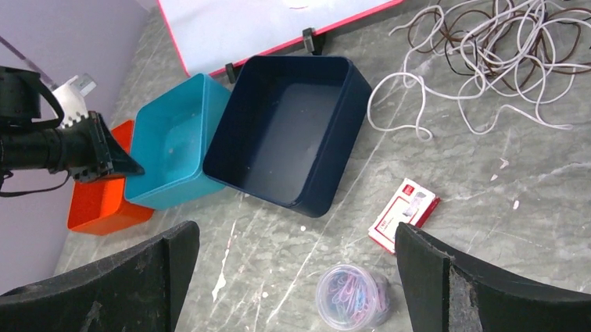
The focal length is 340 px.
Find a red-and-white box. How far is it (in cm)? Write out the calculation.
Location: (414, 201)
Edges: (382, 245), (424, 188)
Size in pixels = √((424 − 382)² + (245 − 188)²) = 71 px
Physical size ≈ 7.1 cm
Depth = focal length × physical size ÷ size in pixels = 340 × 7.1 ÷ 71 = 34.0 cm
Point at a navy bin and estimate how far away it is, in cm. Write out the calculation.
Location: (283, 140)
Edges: (261, 198), (315, 56)
Size in pixels = √((315 − 261)² + (198 − 56)²) = 152 px
Physical size ≈ 19.8 cm
Depth = focal length × physical size ÷ size in pixels = 340 × 19.8 ÷ 152 = 44.3 cm
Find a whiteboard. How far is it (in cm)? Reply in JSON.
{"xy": [223, 30], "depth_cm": 52.7}
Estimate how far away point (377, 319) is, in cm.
30.9
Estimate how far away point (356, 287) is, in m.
0.311
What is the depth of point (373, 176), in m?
0.386
